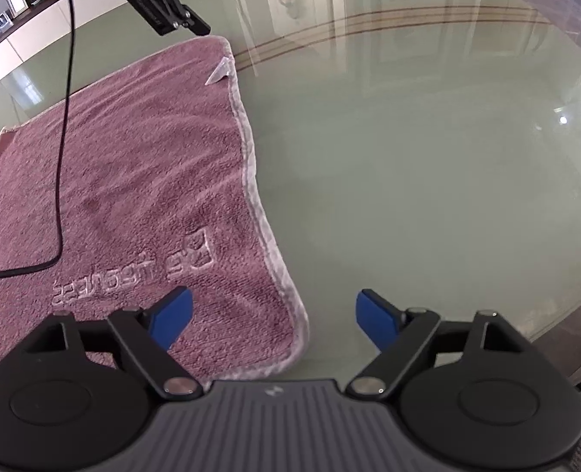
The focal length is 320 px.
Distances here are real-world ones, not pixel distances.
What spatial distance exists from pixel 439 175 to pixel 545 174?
3.87 inches

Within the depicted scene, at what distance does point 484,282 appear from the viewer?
163 millimetres

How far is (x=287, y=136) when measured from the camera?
223 millimetres

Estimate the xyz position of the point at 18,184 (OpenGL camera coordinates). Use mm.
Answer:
(-280, 49, -243)

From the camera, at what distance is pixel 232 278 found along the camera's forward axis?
0.175 m

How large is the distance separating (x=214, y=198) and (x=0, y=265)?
222 mm

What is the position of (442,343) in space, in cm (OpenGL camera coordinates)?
(4.4, -3.1, -8.2)

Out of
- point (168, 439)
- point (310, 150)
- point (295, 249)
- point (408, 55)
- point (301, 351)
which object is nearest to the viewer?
point (168, 439)

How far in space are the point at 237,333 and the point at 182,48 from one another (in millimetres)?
294

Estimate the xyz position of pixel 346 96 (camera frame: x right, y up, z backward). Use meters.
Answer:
(0.045, 0.109, -0.235)

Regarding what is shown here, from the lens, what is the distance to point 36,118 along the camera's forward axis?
0.289 meters

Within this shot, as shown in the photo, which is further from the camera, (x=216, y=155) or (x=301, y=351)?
(x=216, y=155)

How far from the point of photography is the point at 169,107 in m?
0.249

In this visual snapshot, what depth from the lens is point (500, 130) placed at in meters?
0.207

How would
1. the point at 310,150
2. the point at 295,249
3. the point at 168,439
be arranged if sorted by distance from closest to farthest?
1. the point at 168,439
2. the point at 295,249
3. the point at 310,150

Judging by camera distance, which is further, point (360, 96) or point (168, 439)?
point (360, 96)

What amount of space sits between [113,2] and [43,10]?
0.398m

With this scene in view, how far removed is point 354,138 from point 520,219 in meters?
0.130

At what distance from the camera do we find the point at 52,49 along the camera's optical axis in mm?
394

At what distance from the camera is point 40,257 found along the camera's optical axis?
0.202m

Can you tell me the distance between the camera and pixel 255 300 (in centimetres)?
17.0

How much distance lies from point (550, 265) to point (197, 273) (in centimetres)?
22.5

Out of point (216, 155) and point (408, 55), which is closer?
point (216, 155)
